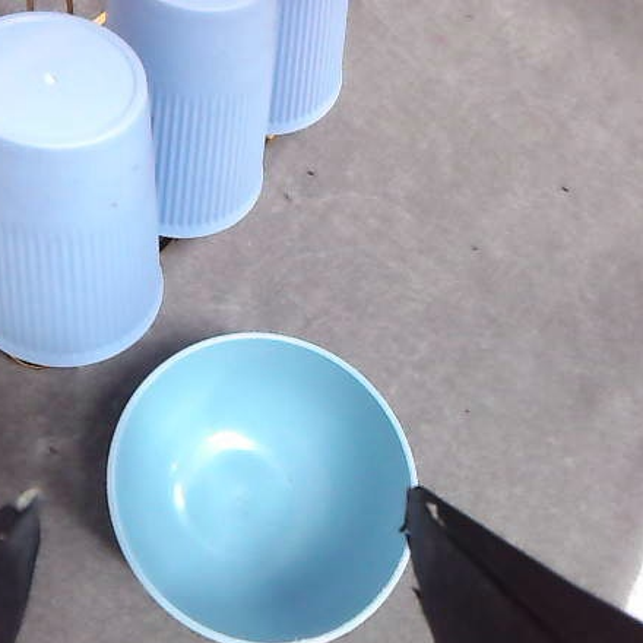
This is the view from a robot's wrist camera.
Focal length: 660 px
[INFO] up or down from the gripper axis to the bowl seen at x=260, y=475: Down.
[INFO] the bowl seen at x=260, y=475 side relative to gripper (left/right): Right.
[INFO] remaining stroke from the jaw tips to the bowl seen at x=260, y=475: 16 centimeters.
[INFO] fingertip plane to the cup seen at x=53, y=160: 9 centimeters.
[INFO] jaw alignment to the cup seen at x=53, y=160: Left by 5 centimeters, then up by 6 centimeters.
